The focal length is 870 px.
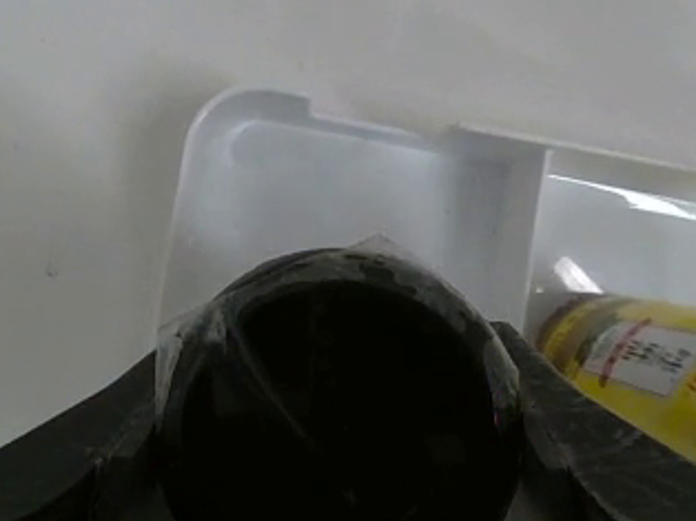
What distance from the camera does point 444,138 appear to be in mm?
222

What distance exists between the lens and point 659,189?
22.9 cm

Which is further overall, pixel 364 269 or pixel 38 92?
pixel 38 92

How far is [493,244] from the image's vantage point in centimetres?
22.7

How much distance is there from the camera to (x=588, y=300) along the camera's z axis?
8.62 inches

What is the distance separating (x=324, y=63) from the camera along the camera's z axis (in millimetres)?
227

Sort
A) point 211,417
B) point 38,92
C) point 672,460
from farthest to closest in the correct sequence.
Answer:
point 38,92 > point 211,417 > point 672,460

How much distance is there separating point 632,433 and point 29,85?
17.9cm

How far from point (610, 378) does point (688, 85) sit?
10.5cm

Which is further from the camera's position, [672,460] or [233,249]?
[233,249]

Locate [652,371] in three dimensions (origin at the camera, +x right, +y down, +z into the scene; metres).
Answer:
(0.057, 0.021, 0.160)

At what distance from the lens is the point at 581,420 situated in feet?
0.32

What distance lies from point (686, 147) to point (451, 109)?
6.8cm

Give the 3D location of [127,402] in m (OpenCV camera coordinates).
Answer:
(-0.026, 0.017, 0.106)

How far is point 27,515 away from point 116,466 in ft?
0.06

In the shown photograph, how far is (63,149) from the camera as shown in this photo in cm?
22.0

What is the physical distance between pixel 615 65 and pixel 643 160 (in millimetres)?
37

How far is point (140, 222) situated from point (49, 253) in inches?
0.92

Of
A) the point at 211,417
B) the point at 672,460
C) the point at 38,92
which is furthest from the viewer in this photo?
the point at 38,92

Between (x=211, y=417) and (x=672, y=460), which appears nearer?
(x=672, y=460)

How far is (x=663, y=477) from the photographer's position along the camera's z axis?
7.9 cm

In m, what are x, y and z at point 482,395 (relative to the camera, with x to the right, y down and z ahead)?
(0.017, 0.017, 0.110)

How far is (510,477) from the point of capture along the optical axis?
0.10 metres
